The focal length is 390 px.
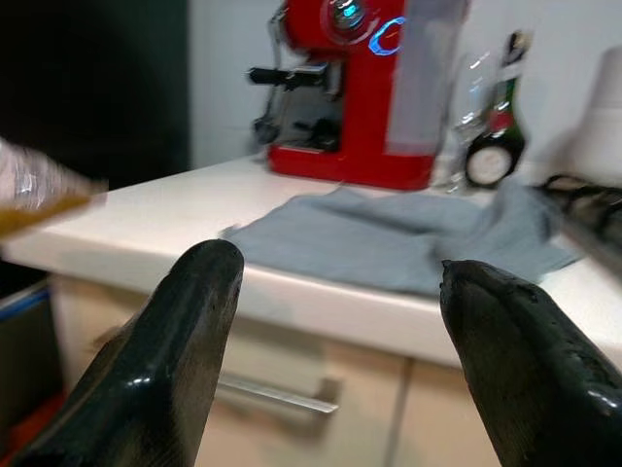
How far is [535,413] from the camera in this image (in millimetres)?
63

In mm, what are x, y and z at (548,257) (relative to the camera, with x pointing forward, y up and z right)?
(300, -22, 182)

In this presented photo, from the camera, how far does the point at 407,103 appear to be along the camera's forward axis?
0.525 metres

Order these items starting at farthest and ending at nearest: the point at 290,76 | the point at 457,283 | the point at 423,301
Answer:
the point at 290,76
the point at 423,301
the point at 457,283

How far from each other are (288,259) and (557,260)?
8.45 inches

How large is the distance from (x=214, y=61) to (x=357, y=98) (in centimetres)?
42.9

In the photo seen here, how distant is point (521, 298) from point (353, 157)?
499 mm

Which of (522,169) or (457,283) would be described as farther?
(522,169)

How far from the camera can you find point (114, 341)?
63 millimetres

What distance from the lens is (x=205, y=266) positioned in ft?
0.267

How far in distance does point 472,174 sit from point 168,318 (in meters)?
0.616

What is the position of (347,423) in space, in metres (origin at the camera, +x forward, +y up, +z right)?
(0.284, -0.141, 0.026)

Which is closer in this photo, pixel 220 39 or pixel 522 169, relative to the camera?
pixel 522 169

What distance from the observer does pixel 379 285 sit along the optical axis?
0.242 meters

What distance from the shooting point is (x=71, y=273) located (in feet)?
0.976

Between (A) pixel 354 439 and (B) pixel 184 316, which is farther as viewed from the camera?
(A) pixel 354 439

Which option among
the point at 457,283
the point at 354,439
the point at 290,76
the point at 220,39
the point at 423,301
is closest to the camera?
the point at 457,283

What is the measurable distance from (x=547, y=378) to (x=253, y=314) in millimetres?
217

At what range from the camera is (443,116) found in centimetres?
57.4

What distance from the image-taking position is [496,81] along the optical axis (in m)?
0.599

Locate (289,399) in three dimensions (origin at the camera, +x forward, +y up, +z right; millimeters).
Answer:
(278, -120, -15)

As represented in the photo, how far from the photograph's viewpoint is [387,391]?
0.881ft

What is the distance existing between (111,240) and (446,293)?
259 millimetres
